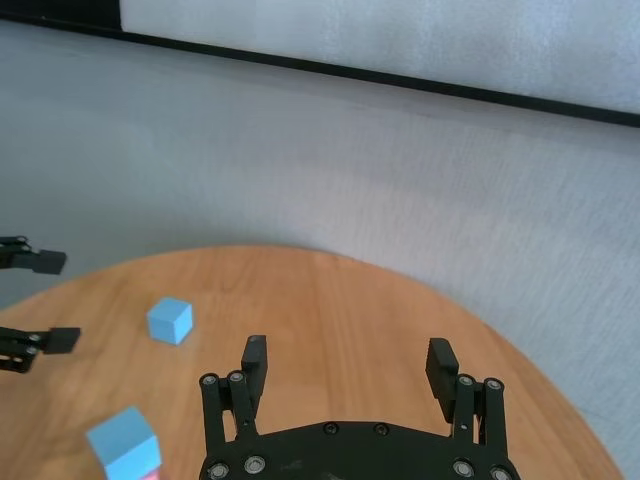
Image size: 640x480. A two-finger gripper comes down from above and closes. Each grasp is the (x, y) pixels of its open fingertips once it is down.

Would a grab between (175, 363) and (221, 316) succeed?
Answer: No

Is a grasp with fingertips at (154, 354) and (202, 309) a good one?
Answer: Yes

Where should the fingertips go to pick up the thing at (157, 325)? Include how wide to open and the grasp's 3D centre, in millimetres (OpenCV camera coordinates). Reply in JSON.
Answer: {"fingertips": [[128, 348], [213, 313]], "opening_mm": 88, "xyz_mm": [-146, 88, 394]}

